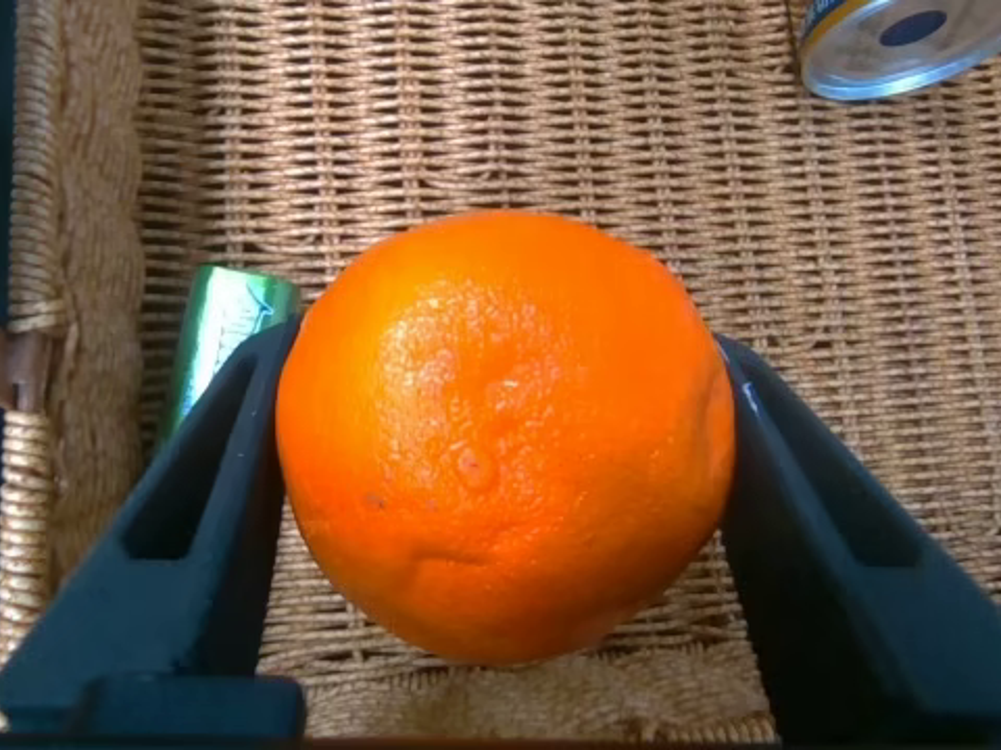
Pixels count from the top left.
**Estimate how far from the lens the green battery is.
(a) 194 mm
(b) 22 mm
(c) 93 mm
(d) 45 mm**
a

